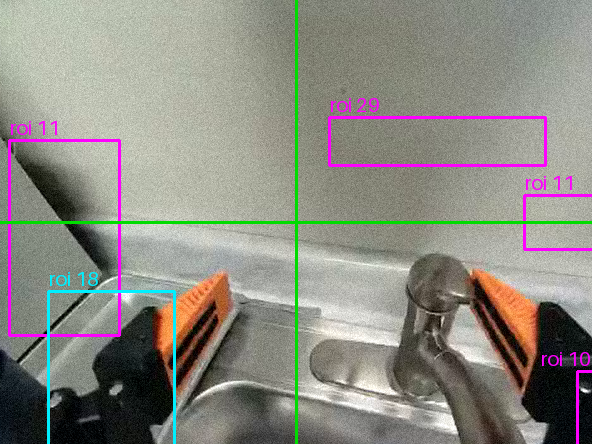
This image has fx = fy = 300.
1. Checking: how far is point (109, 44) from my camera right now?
33.1 cm.
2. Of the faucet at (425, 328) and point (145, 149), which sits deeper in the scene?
Point (145, 149).
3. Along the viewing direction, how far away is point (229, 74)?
30.5 cm.
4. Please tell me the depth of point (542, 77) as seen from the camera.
20.8 cm.
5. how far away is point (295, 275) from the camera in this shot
43.1 cm.
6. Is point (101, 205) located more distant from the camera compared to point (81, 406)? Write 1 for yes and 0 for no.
1
